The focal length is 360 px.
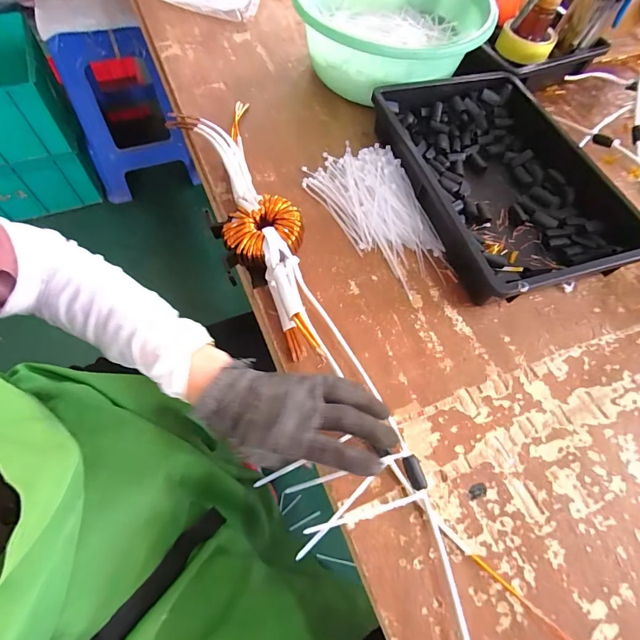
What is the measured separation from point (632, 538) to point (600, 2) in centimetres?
80.1

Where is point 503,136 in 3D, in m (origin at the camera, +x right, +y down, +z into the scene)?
(0.296, -0.298, 0.590)

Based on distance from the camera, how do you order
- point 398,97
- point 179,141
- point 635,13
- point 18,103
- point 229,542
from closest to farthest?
point 229,542 < point 398,97 < point 635,13 < point 18,103 < point 179,141

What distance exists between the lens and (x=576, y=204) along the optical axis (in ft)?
1.697

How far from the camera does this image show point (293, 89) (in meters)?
0.618

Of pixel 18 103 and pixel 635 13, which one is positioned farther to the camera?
pixel 18 103

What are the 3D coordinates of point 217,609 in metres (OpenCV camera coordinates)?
(-0.115, 0.324, 0.412)

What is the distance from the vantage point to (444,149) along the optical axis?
0.542 m

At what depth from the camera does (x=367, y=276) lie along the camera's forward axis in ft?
1.509

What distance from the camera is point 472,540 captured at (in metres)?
0.339

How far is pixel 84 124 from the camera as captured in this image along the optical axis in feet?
3.790

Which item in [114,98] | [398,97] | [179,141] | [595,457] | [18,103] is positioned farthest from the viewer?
[114,98]

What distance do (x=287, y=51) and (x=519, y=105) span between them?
42.0 centimetres

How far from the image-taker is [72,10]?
3.182 feet

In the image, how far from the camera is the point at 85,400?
39.8 centimetres

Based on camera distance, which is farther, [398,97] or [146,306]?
[398,97]

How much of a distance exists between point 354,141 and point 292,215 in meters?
0.234

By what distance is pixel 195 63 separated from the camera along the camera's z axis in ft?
2.027

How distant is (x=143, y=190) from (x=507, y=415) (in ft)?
4.767

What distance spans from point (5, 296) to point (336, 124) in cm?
50.9

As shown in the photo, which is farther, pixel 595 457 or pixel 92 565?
pixel 595 457

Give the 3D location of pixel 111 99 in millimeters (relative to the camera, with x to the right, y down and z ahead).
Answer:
(-895, -946, 1509)

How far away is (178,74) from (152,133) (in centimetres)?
101.6
